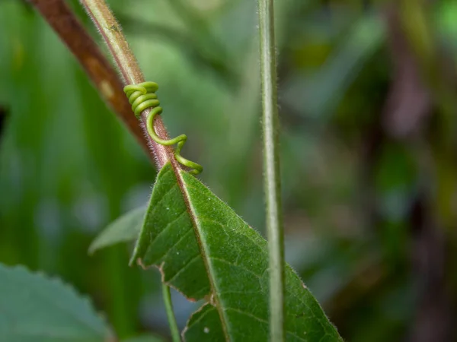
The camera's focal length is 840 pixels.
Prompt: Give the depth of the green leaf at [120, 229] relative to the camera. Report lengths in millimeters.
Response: About 208 millimetres

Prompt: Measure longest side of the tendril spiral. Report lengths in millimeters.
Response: About 23 millimetres

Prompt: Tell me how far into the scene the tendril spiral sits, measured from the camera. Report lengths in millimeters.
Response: About 177 millimetres

